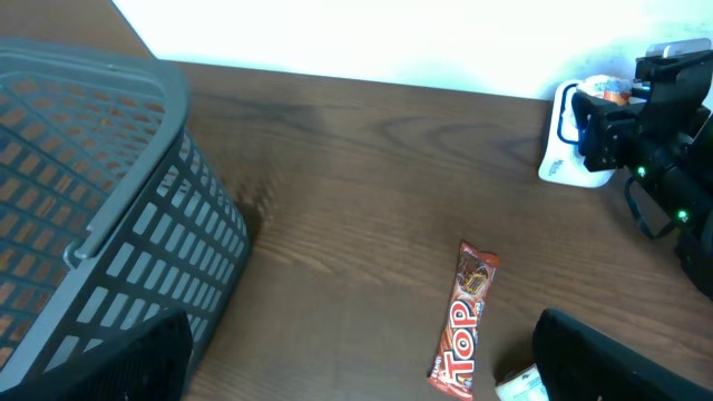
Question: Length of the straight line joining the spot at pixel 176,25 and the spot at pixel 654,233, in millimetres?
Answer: I get 833 mm.

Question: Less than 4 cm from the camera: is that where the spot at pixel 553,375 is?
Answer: no

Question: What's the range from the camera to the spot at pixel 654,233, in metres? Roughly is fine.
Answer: Roughly 0.46 m.

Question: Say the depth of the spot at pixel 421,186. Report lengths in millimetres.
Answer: About 541 mm from the camera.

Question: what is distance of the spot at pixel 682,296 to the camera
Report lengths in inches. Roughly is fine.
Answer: The depth is 17 in.

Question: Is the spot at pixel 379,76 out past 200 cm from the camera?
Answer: no

